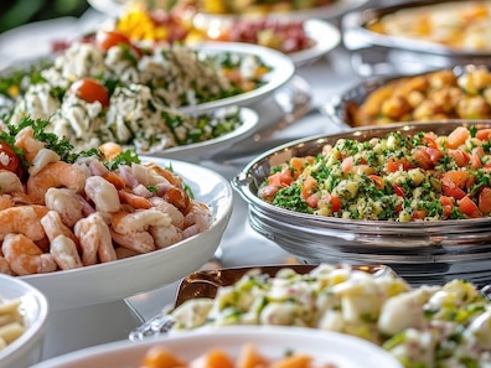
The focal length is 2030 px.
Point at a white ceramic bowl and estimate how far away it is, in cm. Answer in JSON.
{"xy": [149, 263], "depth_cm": 154.6}
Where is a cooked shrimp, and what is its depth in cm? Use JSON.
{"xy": [17, 222], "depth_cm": 155.4}
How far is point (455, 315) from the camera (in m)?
1.401
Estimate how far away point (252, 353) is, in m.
1.279
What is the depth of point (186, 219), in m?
1.626
